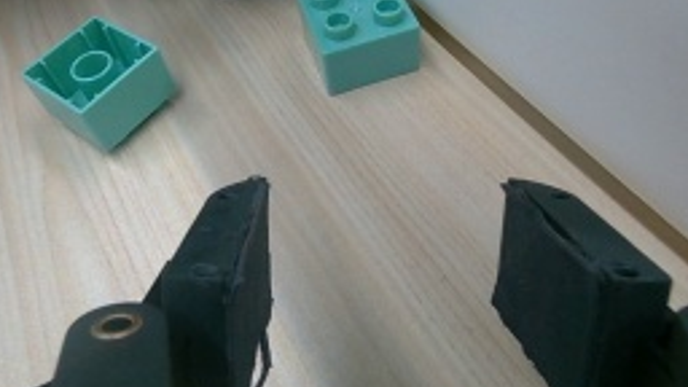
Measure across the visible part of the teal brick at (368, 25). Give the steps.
Actual size: about 3.3 cm
Edges: (310, 44), (412, 12)
Apparent size = sqrt((412 - 310)^2 + (44 - 12)^2) = 107 px
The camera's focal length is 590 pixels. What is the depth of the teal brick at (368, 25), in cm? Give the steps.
Depth = focal length * actual size / apparent size = 590 * 3.3 / 107 = 18.2 cm
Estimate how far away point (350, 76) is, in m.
0.19
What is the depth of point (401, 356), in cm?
14.1
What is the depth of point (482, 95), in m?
0.18
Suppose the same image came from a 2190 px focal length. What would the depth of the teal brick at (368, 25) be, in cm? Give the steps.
Depth = focal length * actual size / apparent size = 2190 * 3.3 / 107 = 67.5 cm
